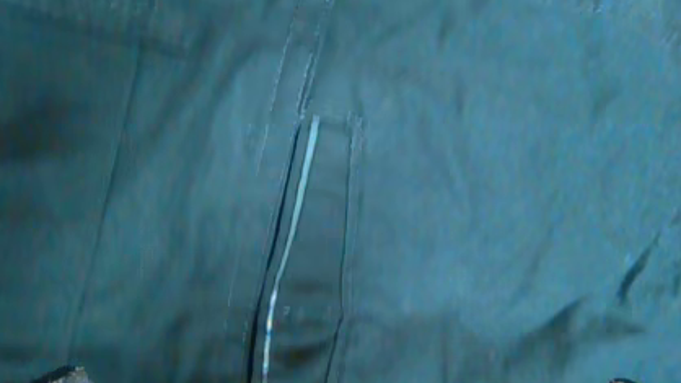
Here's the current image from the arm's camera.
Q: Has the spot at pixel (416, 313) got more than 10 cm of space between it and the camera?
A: Yes.
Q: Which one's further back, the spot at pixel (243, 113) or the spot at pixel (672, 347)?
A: The spot at pixel (672, 347).
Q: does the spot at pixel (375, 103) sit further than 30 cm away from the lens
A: No.
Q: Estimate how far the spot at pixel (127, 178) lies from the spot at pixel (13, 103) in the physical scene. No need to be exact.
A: 4 cm.
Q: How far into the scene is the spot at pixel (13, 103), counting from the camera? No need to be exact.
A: 17 cm.
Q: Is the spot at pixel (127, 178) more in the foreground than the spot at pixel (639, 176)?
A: Yes.
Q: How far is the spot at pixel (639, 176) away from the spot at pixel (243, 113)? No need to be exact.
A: 19 cm.
